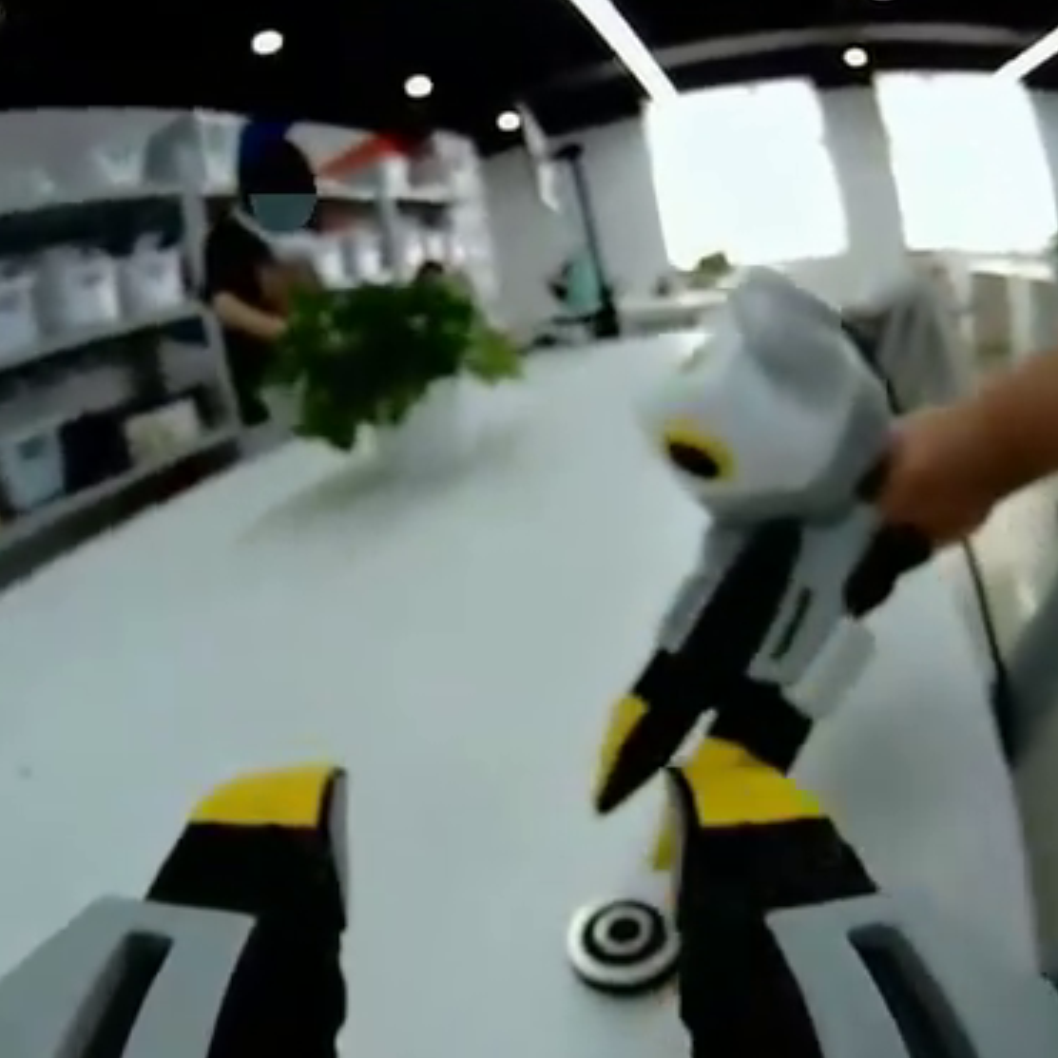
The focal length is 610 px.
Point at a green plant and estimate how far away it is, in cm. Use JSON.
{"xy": [366, 349], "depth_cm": 73.7}
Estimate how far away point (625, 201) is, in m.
4.74
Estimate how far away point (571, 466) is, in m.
0.75
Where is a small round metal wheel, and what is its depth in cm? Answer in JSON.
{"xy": [620, 939], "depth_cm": 16.6}
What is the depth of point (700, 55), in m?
3.60
